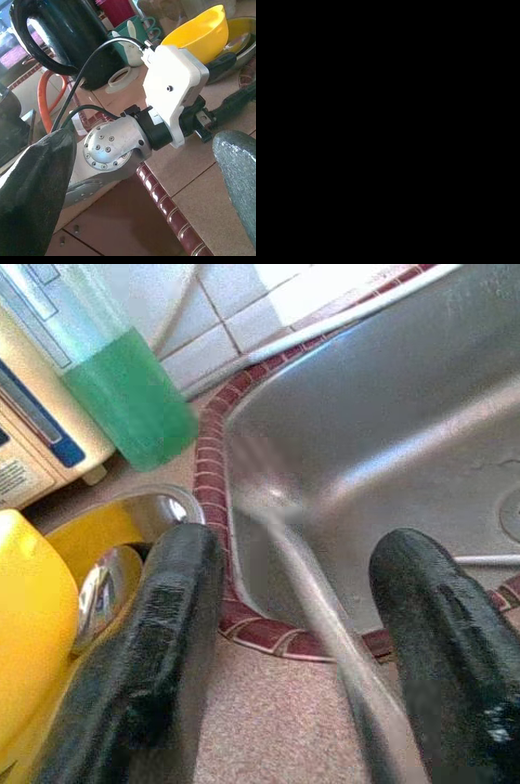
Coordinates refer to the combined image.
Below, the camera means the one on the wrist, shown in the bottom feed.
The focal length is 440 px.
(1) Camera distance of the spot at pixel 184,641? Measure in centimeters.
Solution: 6.5 centimeters.
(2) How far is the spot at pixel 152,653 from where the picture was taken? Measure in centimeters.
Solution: 6.2 centimeters.
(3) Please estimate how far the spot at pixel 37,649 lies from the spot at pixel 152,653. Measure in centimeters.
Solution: 9.6 centimeters.
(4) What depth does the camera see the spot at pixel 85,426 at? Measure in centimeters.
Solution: 30.3 centimeters.
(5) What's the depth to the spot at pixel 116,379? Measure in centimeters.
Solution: 28.1 centimeters.
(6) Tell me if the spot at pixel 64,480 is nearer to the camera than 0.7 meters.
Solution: Yes.
